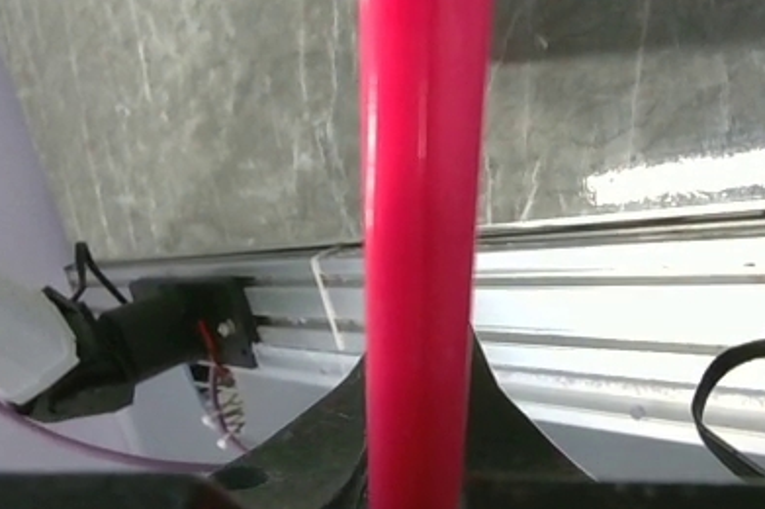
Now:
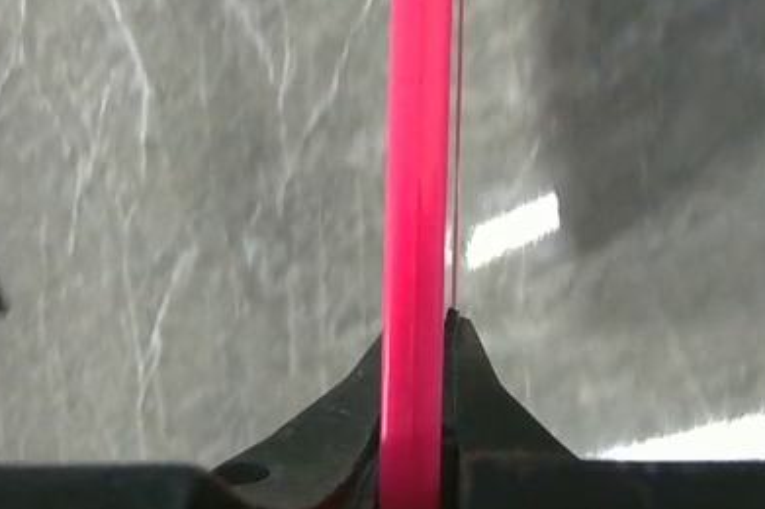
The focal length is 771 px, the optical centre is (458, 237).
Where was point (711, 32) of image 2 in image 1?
out of view
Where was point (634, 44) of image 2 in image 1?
out of view
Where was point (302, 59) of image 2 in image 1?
out of view
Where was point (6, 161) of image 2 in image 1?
out of view
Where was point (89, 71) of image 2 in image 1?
out of view
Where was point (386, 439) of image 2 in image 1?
on the gripper
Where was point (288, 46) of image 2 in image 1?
out of view
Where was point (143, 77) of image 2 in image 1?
out of view
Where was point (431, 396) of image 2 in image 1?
on the gripper
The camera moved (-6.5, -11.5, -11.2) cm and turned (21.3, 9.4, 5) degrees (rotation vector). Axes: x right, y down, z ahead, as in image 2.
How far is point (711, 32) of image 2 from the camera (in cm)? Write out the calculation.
Match in image 1: out of view, so can't triangulate
Depth ≈ 35.9 cm
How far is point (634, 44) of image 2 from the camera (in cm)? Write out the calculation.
Match in image 1: out of view, so can't triangulate
Depth ≈ 37.9 cm
